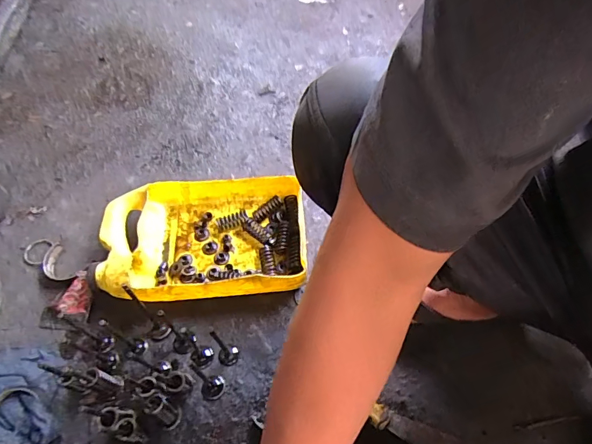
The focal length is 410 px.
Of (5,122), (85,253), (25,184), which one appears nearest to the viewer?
(85,253)

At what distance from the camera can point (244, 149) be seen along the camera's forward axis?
74.9 centimetres

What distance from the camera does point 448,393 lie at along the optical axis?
52.8 cm

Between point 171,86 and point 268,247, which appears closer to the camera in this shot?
point 268,247

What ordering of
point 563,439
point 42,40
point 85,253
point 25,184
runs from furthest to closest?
point 42,40 > point 25,184 > point 85,253 > point 563,439

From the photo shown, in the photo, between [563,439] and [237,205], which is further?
[237,205]

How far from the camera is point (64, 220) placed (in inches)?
26.79

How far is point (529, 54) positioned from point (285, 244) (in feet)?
1.647

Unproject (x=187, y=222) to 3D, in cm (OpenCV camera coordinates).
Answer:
(-17.1, 0.1, 66.7)

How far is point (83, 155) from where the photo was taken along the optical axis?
0.746 meters

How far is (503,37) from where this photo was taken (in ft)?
0.477

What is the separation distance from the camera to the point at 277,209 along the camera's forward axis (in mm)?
659

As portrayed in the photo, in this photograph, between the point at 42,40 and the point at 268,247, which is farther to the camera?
the point at 42,40

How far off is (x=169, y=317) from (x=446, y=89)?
1.692 ft

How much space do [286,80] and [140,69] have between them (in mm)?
298

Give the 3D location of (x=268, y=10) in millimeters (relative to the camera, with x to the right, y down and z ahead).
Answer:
(-64, -503, 976)

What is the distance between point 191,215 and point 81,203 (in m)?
0.181

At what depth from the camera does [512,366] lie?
54.3cm

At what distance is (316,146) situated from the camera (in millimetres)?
275

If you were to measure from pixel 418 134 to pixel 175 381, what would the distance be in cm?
44.0

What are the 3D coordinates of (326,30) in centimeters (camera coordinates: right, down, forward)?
(7.2, -45.0, 95.2)

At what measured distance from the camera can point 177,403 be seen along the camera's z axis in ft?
1.731

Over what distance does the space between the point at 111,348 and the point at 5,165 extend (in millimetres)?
384
